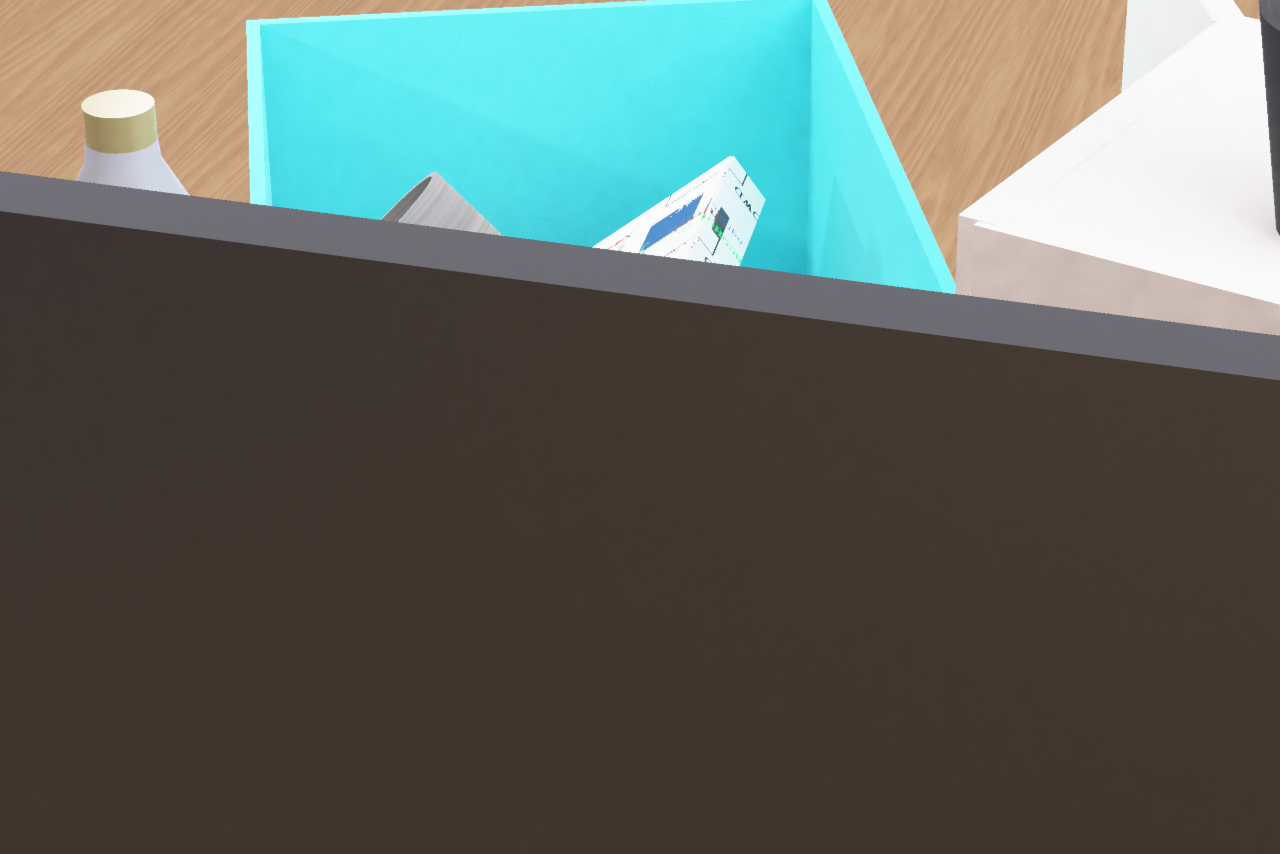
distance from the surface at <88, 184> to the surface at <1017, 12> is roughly 134.4 inches
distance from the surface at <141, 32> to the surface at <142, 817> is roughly 130.7 inches
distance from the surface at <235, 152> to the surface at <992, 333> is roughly 121.9 inches
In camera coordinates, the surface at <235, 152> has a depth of 146.2 inches.
